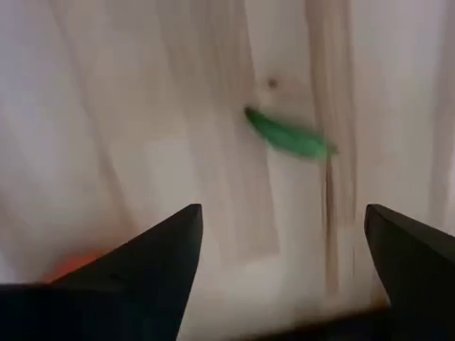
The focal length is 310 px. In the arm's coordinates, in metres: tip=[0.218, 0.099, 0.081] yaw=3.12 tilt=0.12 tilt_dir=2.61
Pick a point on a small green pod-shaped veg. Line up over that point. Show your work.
Small green pod-shaped veg: at (287, 137)
Going straight down, the gripper lands at: (267, 144)
Offset right in the image ≈ 0.012 m
Offset up in the image ≈ 0.004 m
Image right, in the arm's axes = (cos(yaw), sin(yaw)) = (cos(3.12), sin(3.12)) = (-1.000, 0.022)
Image up, in the arm's axes = (-sin(yaw), cos(yaw)) = (-0.022, -1.000)
Move = offset right × image right + offset up × image up = 0.012 × (-1.000, 0.022) + 0.004 × (-0.022, -1.000) = (-0.012, -0.004) m
Target = tip + move = (0.218, 0.099) + (-0.012, -0.004) = (0.206, 0.095) m
Distance to move = √((-0.012)² + (-0.004)²) = 0.013 m
Lined up before the move (within 0.02 m)? 0.013 < 0.02, so yes
